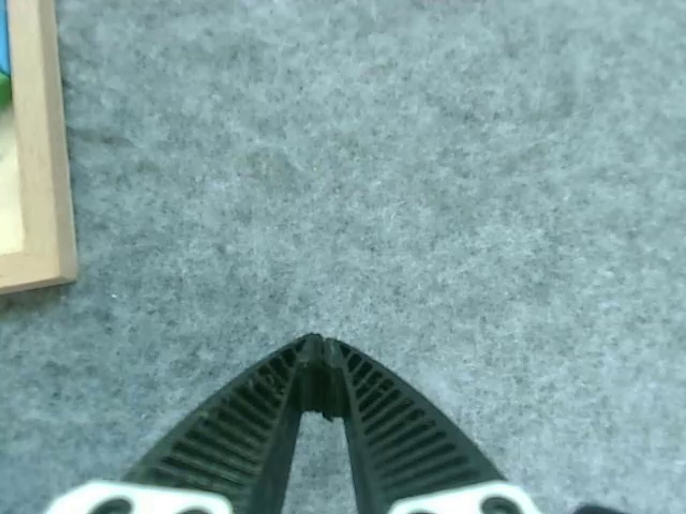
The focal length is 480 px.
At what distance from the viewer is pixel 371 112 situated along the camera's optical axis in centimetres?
14.4

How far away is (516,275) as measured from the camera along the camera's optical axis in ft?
0.452

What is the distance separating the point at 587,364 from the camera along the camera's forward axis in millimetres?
134

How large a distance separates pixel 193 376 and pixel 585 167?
0.416 ft

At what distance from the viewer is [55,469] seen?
0.129 meters

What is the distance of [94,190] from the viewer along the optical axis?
0.142 m

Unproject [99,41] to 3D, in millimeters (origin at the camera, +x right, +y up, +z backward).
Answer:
(-79, 67, -149)

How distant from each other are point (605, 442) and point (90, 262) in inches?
5.94

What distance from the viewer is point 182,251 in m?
0.139

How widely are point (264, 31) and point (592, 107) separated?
3.99 inches

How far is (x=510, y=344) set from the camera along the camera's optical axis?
135 mm

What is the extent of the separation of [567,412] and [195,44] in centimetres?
15.2

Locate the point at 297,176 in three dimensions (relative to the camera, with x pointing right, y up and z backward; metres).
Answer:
(-0.017, 0.024, -0.141)

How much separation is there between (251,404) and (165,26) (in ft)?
0.388

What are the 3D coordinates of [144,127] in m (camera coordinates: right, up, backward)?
(-0.063, 0.038, -0.144)

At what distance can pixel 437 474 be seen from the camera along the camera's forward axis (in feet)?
0.273

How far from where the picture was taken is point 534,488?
0.129m

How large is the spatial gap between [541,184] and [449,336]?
0.052 meters
